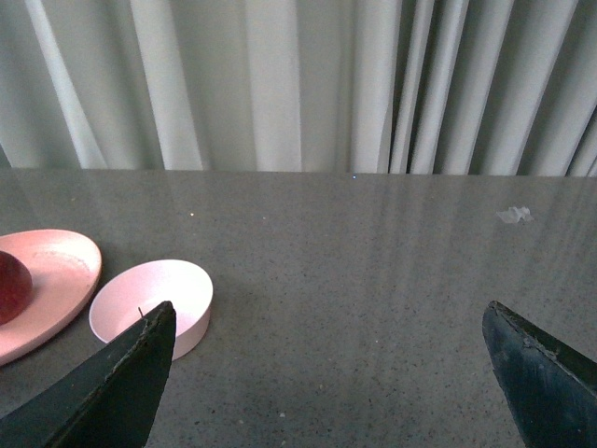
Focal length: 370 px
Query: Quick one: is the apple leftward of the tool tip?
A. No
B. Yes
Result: B. Yes
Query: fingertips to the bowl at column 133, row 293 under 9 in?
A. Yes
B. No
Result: B. No
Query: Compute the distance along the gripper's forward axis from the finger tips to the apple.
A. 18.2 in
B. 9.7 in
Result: B. 9.7 in
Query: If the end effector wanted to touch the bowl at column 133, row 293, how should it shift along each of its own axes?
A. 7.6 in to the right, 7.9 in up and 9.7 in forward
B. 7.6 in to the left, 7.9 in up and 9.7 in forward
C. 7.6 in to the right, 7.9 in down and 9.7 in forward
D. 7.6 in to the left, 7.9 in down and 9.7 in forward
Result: D. 7.6 in to the left, 7.9 in down and 9.7 in forward
